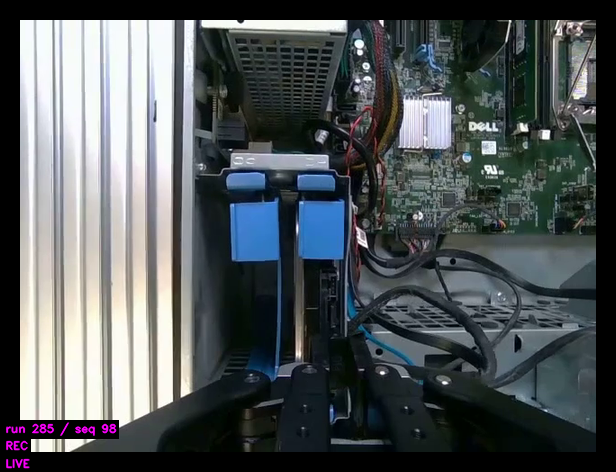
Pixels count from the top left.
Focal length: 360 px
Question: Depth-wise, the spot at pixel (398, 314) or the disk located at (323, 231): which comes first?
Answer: disk located at (323, 231)

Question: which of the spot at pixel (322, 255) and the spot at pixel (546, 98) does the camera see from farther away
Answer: spot at pixel (546, 98)

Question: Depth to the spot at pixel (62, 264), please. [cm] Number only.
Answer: 29.9

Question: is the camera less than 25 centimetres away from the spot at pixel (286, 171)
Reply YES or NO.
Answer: YES

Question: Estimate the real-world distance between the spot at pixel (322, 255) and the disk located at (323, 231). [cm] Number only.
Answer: 1.1

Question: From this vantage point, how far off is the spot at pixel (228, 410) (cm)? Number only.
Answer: 9.2

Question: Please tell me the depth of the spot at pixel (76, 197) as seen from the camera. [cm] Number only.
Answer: 30.1

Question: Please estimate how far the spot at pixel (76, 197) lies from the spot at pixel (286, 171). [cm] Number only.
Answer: 23.3

